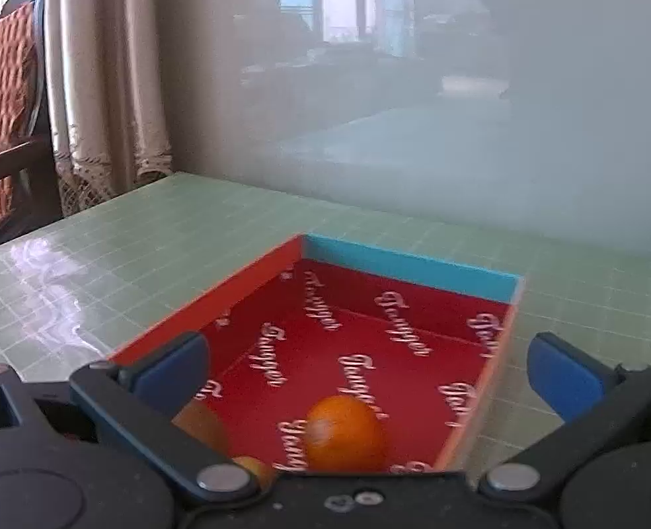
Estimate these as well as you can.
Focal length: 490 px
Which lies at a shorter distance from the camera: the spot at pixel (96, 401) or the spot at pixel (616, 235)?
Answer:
The spot at pixel (96, 401)
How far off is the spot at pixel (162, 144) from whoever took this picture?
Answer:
~715 mm
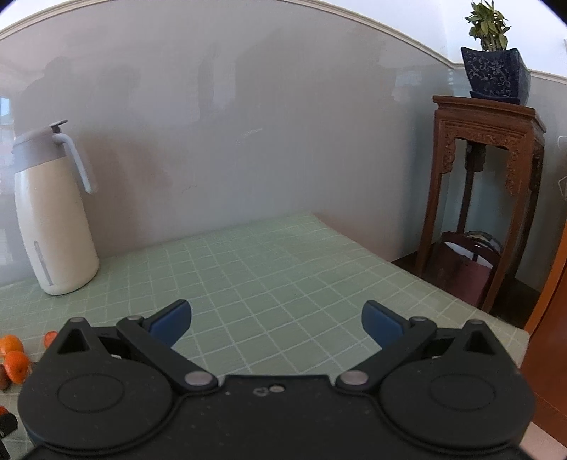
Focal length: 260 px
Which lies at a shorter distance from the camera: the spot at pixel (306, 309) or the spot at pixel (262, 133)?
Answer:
The spot at pixel (306, 309)
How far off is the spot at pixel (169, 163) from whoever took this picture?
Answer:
~444 mm
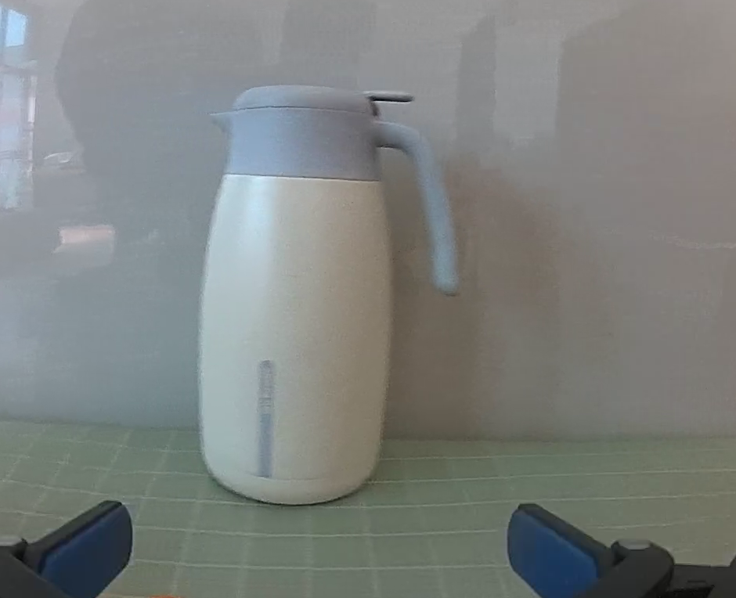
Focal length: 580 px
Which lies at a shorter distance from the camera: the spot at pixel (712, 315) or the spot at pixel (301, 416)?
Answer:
The spot at pixel (301, 416)
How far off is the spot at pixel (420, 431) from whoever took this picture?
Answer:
~481 mm
